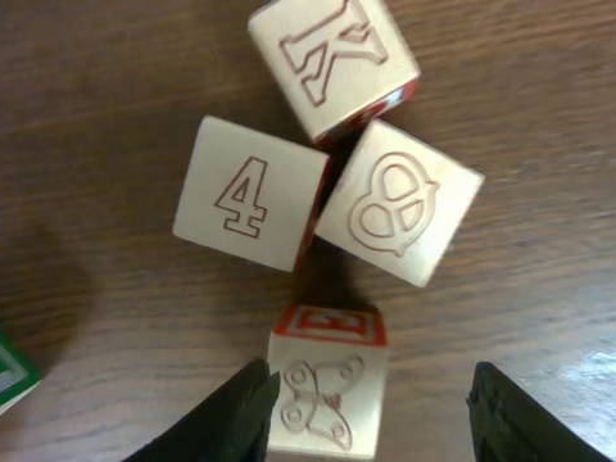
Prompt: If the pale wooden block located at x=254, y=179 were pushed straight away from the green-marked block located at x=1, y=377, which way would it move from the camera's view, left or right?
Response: right

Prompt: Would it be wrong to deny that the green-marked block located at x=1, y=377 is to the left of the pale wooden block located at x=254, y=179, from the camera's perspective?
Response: yes

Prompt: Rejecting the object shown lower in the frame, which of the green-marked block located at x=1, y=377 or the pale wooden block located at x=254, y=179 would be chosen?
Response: the pale wooden block

